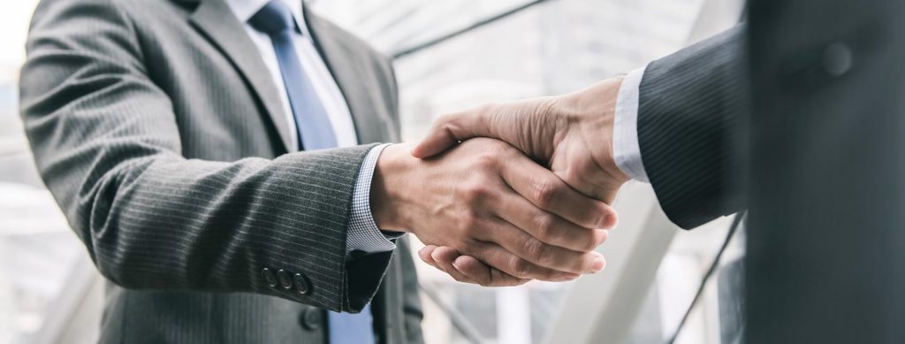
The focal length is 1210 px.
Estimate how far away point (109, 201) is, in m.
1.14
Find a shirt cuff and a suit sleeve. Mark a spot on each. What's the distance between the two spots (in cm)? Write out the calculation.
Shirt cuff: pixel (628, 127), depth ≈ 88.0 cm
Suit sleeve: pixel (695, 127), depth ≈ 80.3 cm
Gap across the image ≈ 3.3 cm
Depth gap = 88.0 - 80.3 = 7.7 cm
Total distance = √(gap across the image² + depth gap²) = √(3.3² + 7.7²) = 8.4 cm
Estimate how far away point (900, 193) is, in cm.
50.2
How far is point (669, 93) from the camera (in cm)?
83.3
